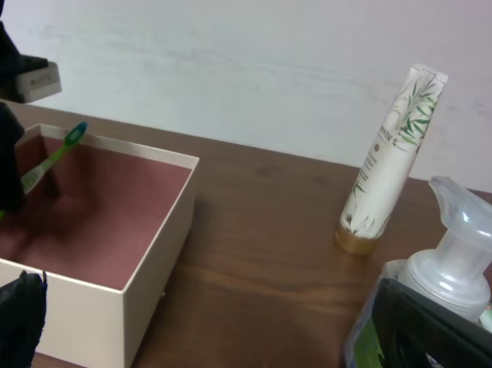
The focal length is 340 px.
Q1. The tube near (x=377, y=188): how long? Tell me briefly.
A1. In real life, the tube near (x=377, y=188) is about 20 cm long.

